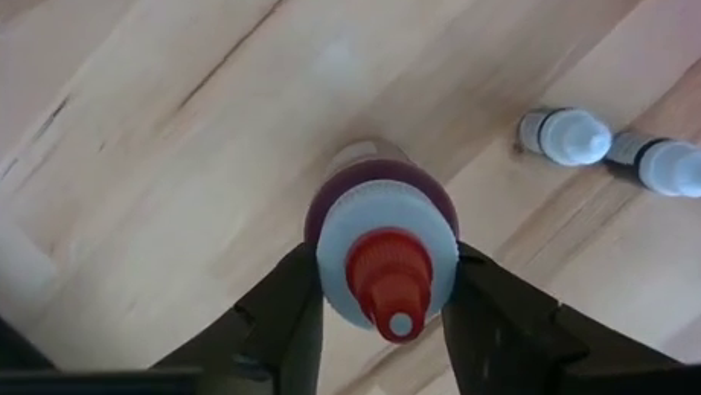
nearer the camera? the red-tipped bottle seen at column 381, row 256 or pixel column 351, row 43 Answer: red-tipped bottle seen at column 381, row 256
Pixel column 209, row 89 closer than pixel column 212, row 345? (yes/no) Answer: No
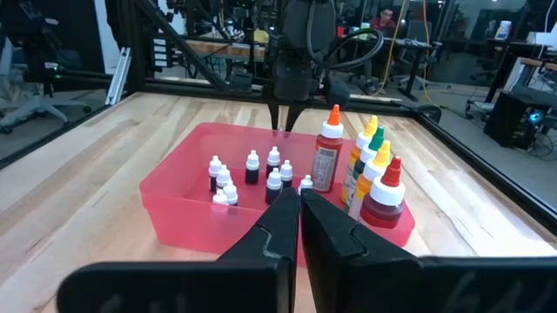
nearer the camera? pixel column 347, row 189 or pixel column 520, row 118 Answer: pixel column 347, row 189
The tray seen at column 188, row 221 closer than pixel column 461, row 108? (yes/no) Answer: Yes
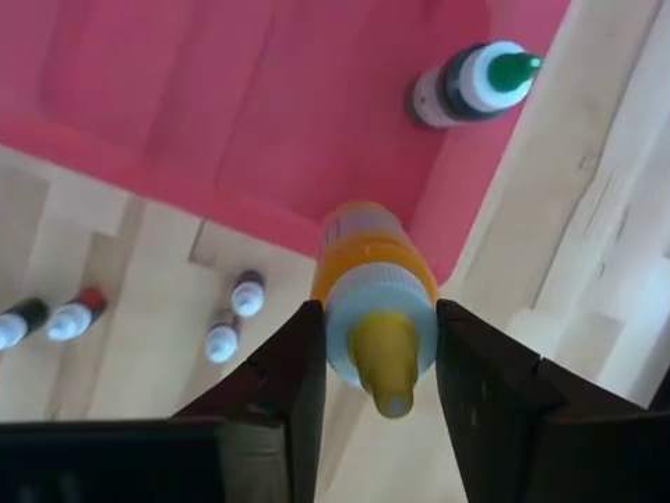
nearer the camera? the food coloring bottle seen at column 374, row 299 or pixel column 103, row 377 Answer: food coloring bottle seen at column 374, row 299
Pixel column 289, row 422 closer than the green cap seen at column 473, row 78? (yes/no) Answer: Yes
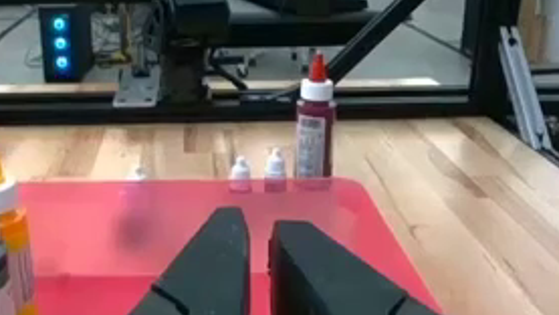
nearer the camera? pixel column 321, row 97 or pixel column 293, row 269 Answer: pixel column 293, row 269
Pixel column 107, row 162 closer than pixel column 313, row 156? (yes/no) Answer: No
